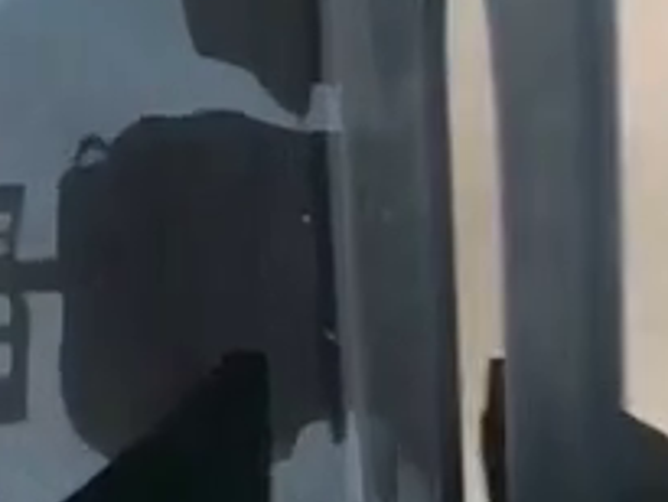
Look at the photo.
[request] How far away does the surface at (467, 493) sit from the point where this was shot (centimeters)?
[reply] About 13.7 cm
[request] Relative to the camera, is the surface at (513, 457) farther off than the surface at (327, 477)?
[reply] No
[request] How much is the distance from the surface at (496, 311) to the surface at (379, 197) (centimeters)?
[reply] About 2.1 cm
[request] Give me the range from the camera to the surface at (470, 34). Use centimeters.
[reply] About 12.6 cm
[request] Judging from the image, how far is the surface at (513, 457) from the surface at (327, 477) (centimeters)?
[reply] About 4.9 cm
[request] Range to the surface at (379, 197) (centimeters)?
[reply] About 13.0 cm
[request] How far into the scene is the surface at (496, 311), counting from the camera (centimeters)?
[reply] About 13.4 cm
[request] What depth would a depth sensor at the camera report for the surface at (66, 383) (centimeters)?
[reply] About 13.3 cm
